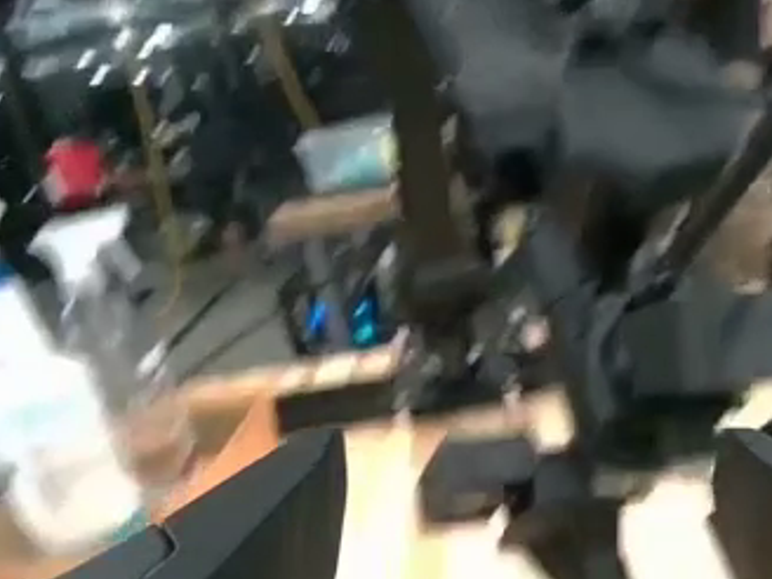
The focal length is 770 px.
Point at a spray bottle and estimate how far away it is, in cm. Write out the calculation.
Pixel: (81, 245)
Edges: (75, 215), (156, 488)
Apparent size = sqrt((156 - 75)**2 + (488 - 215)**2) = 285 px
True size ~ 24.6 cm
Depth = focal length * true size / apparent size = 770 * 24.6 / 285 = 66.5 cm
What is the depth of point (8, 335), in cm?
55.4
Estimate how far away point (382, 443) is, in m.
0.718
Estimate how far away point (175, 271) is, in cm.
488.6
